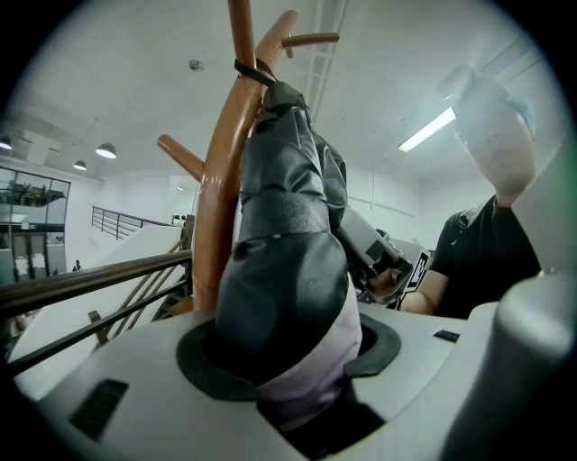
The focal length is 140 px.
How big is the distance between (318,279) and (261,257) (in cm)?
3.1

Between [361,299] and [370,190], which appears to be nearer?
[361,299]

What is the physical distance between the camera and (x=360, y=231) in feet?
0.406

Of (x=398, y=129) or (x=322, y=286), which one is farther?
(x=398, y=129)

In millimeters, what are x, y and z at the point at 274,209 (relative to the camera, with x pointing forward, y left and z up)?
(76, 8, 12)

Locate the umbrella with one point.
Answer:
(284, 235)

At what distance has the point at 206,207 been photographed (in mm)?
104

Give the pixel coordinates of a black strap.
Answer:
(250,73)

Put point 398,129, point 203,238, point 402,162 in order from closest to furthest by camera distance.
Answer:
point 203,238
point 398,129
point 402,162

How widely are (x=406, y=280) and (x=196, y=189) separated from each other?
188.18 inches

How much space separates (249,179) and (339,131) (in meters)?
3.156

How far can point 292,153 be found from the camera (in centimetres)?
8.2

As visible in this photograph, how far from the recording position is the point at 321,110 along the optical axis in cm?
187.1

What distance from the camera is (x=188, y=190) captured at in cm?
348.7

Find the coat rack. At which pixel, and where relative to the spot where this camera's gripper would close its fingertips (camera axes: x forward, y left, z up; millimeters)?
[215, 208], offset (-7, 68, 72)

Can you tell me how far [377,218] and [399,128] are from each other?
179.8 cm

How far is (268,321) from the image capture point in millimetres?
58

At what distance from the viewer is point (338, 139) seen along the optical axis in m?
2.386

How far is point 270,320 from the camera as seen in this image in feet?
0.189

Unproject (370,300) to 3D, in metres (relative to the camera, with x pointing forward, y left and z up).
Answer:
(0.157, -0.111, -0.095)
